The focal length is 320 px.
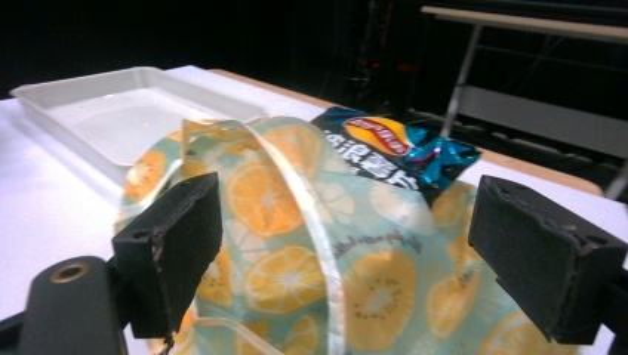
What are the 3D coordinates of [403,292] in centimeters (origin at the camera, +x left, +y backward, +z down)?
(-4.5, -15.9, 5.7)

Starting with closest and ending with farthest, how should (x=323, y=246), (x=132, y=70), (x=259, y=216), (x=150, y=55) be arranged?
(x=323, y=246), (x=259, y=216), (x=132, y=70), (x=150, y=55)

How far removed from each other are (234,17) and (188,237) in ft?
5.664

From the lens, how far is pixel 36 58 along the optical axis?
1044 mm

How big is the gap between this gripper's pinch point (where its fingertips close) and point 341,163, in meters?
0.097

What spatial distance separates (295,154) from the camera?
0.187 m

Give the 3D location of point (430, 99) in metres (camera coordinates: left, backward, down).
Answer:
(-0.712, -1.959, -0.472)

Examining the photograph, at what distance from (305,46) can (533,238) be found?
1666 millimetres

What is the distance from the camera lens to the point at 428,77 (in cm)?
188.9

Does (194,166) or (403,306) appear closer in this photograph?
(403,306)

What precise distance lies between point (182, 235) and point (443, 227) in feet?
0.776

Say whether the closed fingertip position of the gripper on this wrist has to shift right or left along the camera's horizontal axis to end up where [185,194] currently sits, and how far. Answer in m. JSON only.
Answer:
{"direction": "left", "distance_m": 0.041}

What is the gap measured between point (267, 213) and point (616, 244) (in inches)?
6.01

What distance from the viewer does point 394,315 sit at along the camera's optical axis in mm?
155

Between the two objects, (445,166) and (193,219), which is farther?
(445,166)

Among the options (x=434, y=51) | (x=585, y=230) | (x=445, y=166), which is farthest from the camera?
(x=434, y=51)

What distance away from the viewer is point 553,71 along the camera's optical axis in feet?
4.972

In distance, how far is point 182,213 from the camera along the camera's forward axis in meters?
0.072

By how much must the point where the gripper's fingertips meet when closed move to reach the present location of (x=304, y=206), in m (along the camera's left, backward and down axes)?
(0.013, -0.051, 0.008)

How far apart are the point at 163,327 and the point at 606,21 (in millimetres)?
1182

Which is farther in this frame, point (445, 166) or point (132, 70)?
point (132, 70)

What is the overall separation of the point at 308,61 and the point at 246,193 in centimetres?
156.8

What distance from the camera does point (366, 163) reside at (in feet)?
0.781

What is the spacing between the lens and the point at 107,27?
116.7 centimetres

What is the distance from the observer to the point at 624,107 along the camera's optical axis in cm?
141.8

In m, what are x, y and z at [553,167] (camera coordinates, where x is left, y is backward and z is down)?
(-1.276, -1.701, -0.049)

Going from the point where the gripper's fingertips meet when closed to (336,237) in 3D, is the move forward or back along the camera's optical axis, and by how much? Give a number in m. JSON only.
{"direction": "forward", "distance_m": 0.043}
